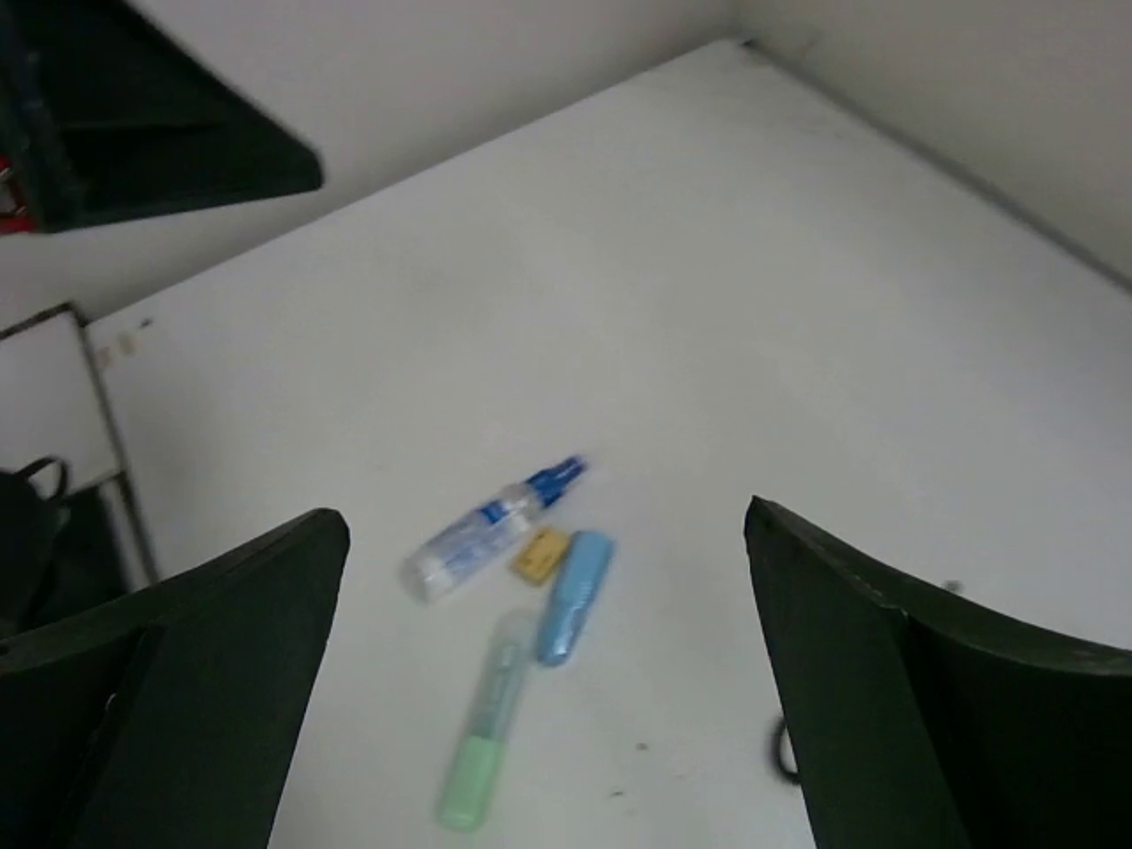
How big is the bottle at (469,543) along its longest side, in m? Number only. 0.136
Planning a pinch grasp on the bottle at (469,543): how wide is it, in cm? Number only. 3.1
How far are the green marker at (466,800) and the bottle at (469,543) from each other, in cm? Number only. 13.9
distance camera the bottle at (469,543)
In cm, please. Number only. 42.4
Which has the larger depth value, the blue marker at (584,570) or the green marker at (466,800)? blue marker
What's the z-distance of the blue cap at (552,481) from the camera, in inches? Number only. 17.6
